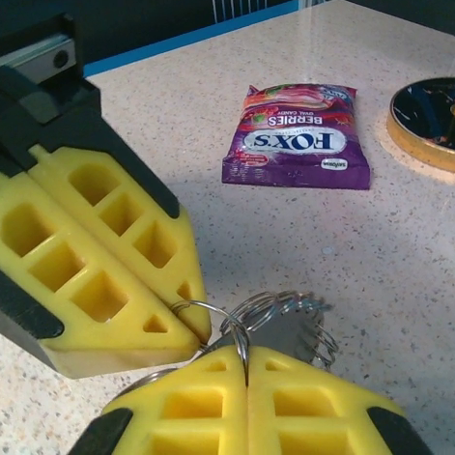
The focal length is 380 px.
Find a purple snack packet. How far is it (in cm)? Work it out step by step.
Pixel: (296, 140)
Edge pixels: (235, 133), (357, 137)
Span in pixels = √((357 − 235)² + (137 − 133)²) = 122 px
Physical span ≈ 12.0 cm
Distance = focal length × physical span / span in pixels = 380 × 12.0 / 122 = 37.4 cm
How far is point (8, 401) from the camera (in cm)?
23.6
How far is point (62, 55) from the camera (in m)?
0.121
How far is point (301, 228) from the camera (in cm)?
31.7
